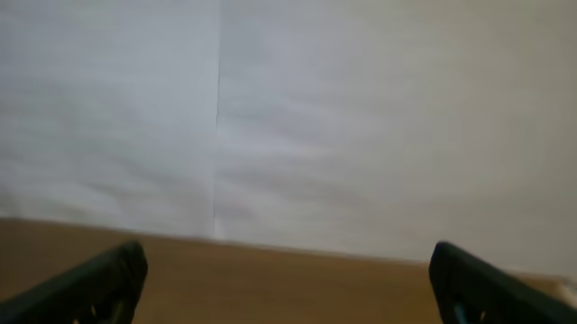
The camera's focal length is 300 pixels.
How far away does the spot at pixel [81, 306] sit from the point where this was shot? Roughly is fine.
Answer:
72 mm
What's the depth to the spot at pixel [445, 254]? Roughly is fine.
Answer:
88 mm
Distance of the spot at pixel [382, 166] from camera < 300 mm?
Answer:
nope
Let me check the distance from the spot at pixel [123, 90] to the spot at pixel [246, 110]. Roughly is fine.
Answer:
284 mm
